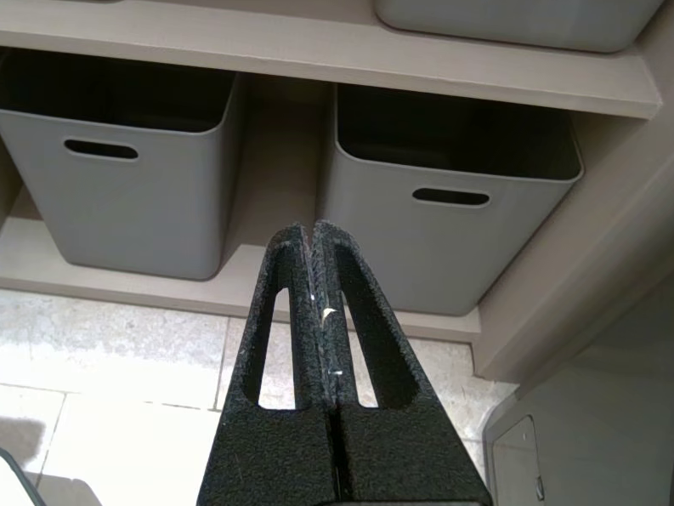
Query: From the viewpoint of this shot, is the surface at (419,127) under 1.9 m away? Return a boolean.
Result: true
Query: From the viewpoint of this shot, is the surface at (535,223) under 1 m away? Return a boolean.
Result: true
Query: From the viewpoint of this shot, is the surface at (591,156) under 0.3 m away? Return a boolean.
Result: false
